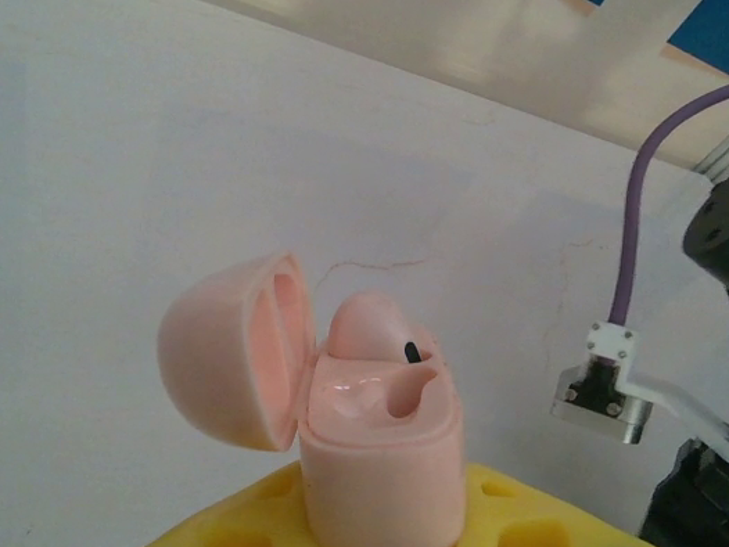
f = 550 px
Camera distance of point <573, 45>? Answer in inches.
25.1 inches

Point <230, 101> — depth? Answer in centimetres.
40.0 centimetres

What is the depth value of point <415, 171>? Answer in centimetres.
44.8 centimetres

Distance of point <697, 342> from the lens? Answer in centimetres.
47.2 centimetres

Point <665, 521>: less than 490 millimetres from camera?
yep

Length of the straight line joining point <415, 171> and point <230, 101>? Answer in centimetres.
15.1 centimetres

